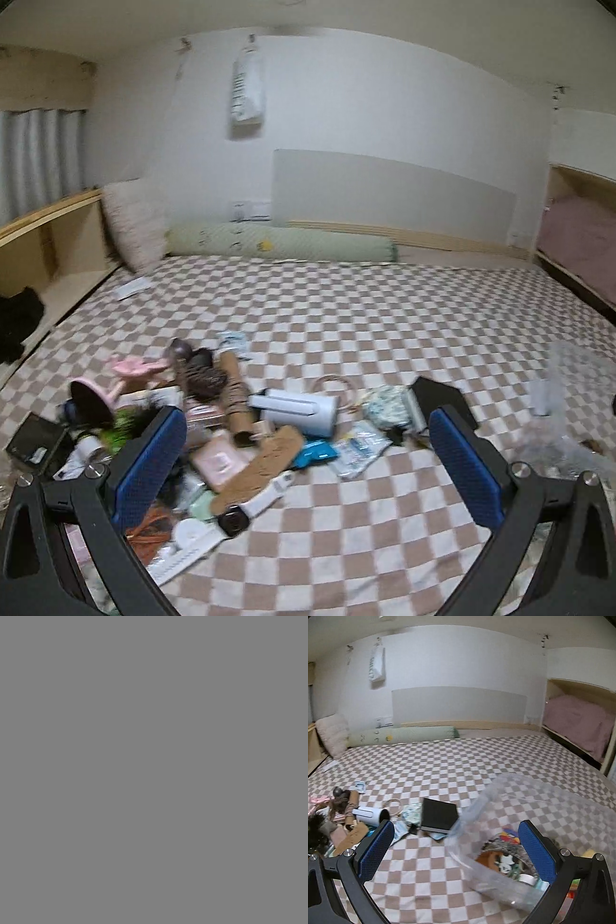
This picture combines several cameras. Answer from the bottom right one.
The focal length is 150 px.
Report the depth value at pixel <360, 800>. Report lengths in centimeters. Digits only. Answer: 51.1
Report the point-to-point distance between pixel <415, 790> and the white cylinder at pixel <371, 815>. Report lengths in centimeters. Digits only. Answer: 22.9
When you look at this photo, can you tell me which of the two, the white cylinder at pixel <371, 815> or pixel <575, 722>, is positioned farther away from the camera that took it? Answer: pixel <575, 722>
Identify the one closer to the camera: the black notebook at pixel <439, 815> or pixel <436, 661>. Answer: black notebook at pixel <439, 815>
